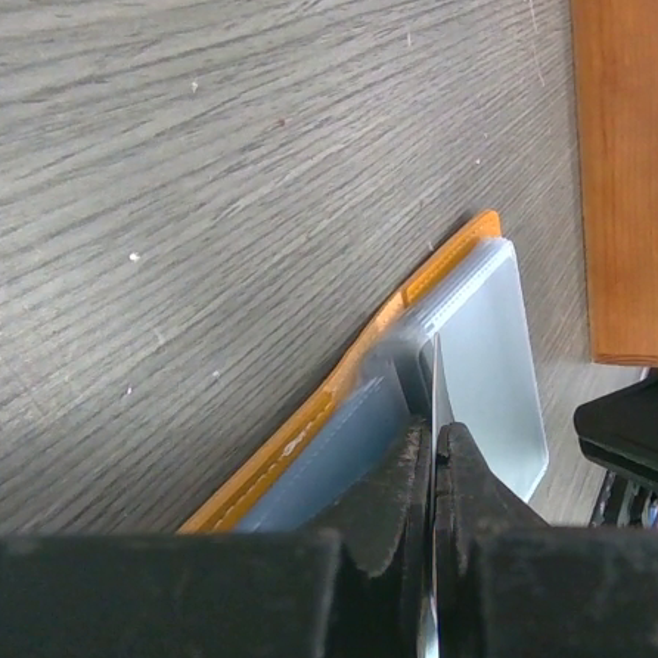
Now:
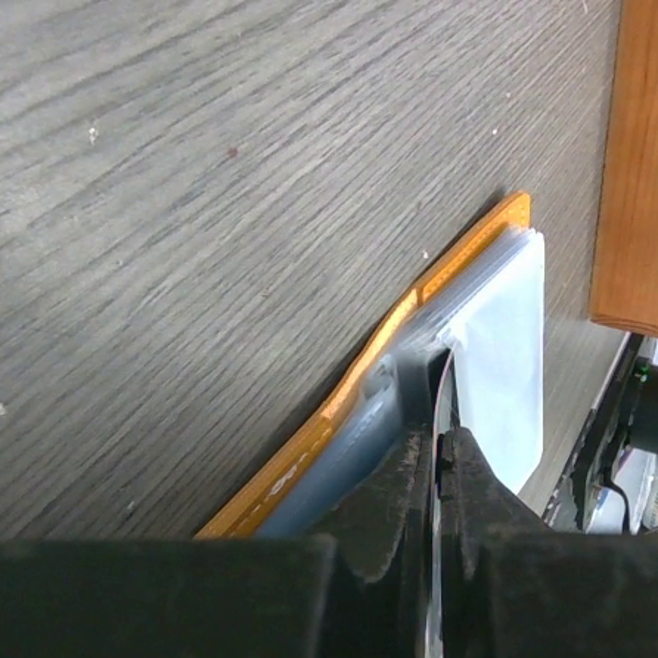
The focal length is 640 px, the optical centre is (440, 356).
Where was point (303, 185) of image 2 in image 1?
[331, 160]
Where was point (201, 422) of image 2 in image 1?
[264, 324]
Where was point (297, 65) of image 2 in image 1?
[322, 73]
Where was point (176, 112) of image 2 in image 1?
[245, 85]
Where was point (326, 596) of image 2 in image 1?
on the gripper
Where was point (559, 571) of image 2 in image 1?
on the gripper
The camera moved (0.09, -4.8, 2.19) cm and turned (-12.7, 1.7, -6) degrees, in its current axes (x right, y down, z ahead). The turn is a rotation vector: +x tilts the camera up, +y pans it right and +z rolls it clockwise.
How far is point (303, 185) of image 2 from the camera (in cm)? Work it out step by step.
In image 1: (331, 160)
Lens distortion: small
Corrected for the turn = (331, 160) rotated by (12.7, -1.7, 6) degrees = (330, -24)
Disparity in y = -24 - 185 = -209 px
Pixels from centre = -24 - 356 = -380 px
Depth = (focal length * move down - pixels from centre * move ahead) / disparity = (640 * (-4.8) - (-380) * 2.19) / (-209) = (-3072 - (-832.2)) / (-209) = -2239.8 / (-209) = 10.7 cm
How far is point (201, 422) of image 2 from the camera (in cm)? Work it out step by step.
In image 1: (264, 324)
Lens distortion: small
Corrected for the turn = (264, 324) rotated by (12.7, -1.7, 6) degrees = (248, 156)
Disparity in y = 156 - 422 = -266 px
Pixels from centre = 156 - 356 = -200 px
Depth = (focal length * move down - pixels from centre * move ahead) / disparity = (640 * (-4.8) - (-200) * 2.19) / (-266) = (-3072 - (-438)) / (-266) = -2634 / (-266) = 9.9 cm
